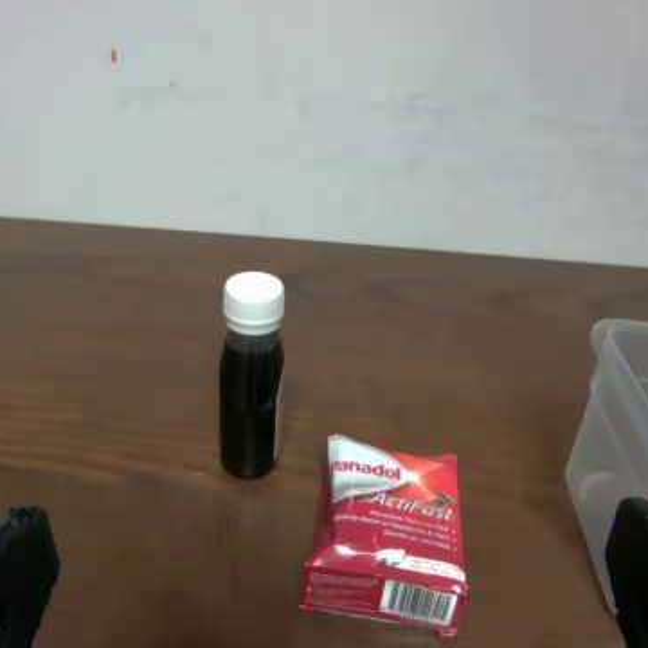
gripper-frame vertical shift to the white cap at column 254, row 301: 3.9 centimetres down
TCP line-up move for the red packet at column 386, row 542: 3.0 centimetres to the right; 12.4 centimetres down
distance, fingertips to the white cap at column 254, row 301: 18.8 centimetres
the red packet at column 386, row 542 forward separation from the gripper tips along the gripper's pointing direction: 11.6 centimetres
